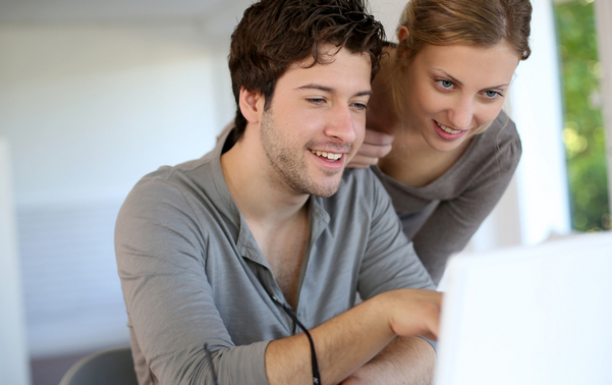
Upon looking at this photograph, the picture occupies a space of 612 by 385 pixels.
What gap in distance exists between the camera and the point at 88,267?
15.6 feet

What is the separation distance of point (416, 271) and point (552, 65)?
2.21 meters

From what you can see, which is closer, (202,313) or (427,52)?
(202,313)

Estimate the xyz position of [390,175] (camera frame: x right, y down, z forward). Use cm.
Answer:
(20, -4, 145)

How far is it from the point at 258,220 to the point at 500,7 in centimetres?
57

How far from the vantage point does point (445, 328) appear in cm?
42

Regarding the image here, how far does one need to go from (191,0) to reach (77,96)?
4.22ft

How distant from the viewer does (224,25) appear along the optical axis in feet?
15.1

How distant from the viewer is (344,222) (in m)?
1.21

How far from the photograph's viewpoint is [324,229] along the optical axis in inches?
46.1

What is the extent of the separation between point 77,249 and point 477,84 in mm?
4277

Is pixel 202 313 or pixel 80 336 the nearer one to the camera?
pixel 202 313

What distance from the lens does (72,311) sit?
4.70 meters

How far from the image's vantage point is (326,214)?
1.16 meters

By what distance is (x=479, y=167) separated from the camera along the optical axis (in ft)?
4.54

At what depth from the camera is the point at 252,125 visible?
1140 millimetres

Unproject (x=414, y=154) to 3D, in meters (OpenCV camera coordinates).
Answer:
(0.25, -0.09, 1.39)

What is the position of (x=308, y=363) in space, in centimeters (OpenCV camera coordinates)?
(0, 21, 75)

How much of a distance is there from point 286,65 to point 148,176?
12.3 inches

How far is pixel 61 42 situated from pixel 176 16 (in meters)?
0.94

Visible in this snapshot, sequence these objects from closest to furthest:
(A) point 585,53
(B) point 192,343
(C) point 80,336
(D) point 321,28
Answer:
(B) point 192,343
(D) point 321,28
(A) point 585,53
(C) point 80,336

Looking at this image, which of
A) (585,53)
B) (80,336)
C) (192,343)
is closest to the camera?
(192,343)

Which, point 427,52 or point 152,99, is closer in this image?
point 427,52
